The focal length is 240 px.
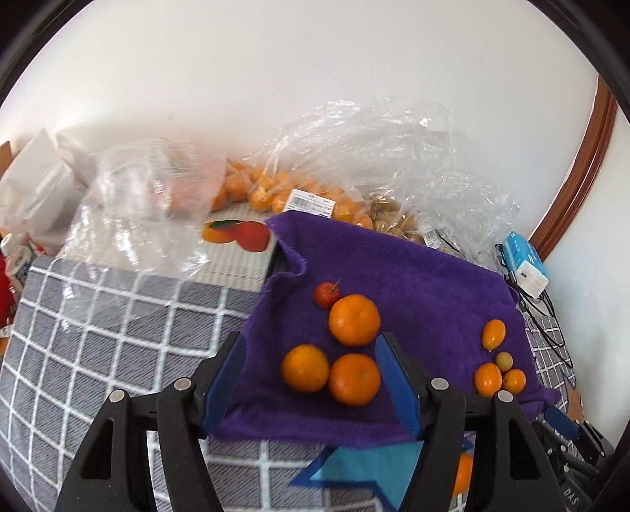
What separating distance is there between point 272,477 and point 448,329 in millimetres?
229

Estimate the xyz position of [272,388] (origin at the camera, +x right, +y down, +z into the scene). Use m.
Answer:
(-0.025, 0.076, 0.146)

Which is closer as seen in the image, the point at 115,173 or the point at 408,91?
the point at 115,173

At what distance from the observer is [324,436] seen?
0.414ft

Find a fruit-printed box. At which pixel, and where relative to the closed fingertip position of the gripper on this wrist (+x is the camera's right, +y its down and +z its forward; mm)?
(236, 244), offset (-82, -66, 127)

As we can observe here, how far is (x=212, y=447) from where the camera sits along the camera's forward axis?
120 mm

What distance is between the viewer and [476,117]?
0.910 ft

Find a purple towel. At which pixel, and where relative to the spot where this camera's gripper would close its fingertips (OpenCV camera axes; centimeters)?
(414, 272), offset (12.7, -3.6, 15.0)

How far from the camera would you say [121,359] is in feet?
0.459

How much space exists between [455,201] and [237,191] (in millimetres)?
330

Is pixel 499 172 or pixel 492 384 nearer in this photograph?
pixel 492 384

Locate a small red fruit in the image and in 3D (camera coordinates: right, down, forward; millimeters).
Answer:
(326, 294), at (14, 19, 214)

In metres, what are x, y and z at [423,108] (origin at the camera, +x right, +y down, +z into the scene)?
(0.128, -0.188, 0.208)

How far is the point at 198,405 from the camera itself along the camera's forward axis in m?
0.064

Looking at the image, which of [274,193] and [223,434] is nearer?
[223,434]

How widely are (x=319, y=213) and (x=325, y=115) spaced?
0.425 ft

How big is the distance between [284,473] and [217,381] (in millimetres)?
110

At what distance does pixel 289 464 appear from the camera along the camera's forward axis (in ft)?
0.421

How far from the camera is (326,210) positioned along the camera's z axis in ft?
0.939

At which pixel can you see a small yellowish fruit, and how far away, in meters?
(504, 360), 0.202 meters

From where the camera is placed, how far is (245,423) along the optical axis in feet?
0.375

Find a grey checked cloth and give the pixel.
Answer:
[98,335]
